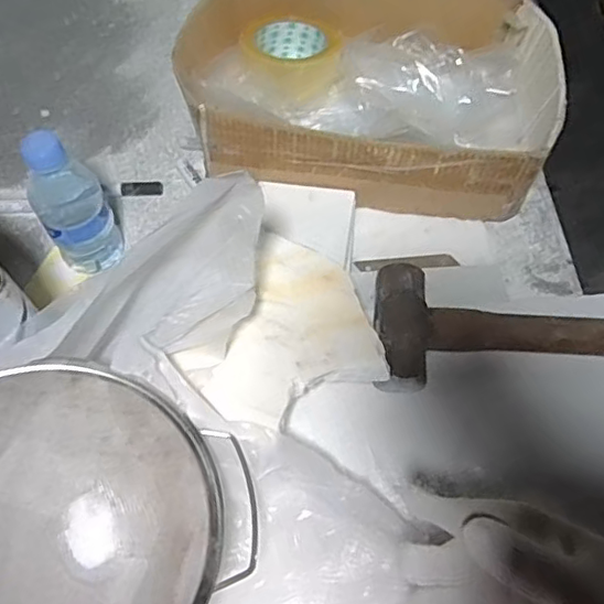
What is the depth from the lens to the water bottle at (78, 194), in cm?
58.1
